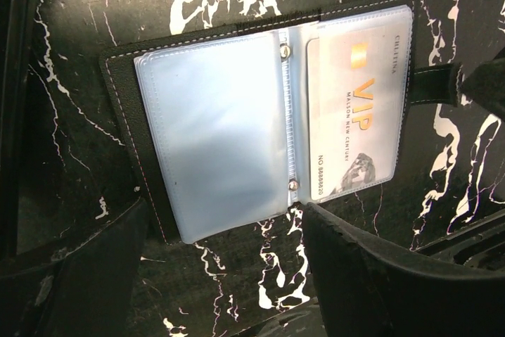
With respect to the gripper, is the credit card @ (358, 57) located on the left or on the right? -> Right.
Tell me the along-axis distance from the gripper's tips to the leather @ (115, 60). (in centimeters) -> 3.2 centimeters.
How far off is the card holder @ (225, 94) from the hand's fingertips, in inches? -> 2.1 inches.
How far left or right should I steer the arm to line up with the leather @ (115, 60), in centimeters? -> Left 4.4 centimeters.
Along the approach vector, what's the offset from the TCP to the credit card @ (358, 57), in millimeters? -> 52 millimeters.
